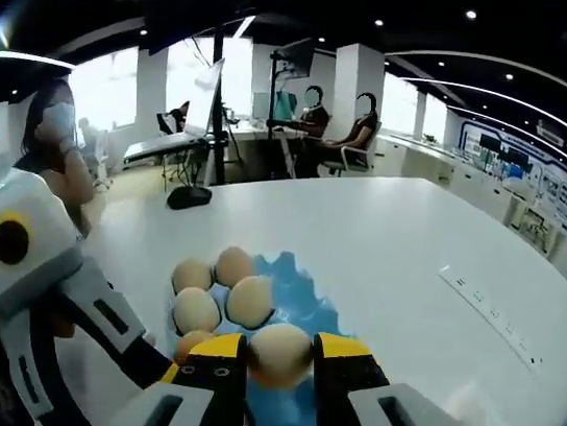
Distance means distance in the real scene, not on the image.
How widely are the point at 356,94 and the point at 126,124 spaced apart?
4.39m

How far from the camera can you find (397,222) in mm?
422

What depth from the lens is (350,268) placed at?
0.930ft

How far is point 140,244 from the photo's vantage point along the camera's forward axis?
0.978 feet

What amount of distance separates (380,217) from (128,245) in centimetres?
48.6

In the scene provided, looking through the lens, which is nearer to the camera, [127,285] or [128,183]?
[127,285]

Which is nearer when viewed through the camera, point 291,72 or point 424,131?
point 291,72

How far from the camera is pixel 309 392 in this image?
112 millimetres

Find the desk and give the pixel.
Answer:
(412, 245)

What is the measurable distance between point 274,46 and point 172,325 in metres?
4.88

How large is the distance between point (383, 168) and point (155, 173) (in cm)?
362.7

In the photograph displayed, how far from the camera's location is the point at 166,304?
20.4cm

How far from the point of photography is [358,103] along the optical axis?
3505 mm

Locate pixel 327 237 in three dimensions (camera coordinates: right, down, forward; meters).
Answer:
(0.072, 0.039, 0.353)

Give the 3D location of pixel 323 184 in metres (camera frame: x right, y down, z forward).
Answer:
(0.112, -0.081, 0.606)

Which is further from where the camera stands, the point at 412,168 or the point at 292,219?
the point at 412,168

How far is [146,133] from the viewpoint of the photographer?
352.1 centimetres

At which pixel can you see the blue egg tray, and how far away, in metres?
(302, 298), 0.203 metres

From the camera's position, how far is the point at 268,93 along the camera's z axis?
3.75 metres
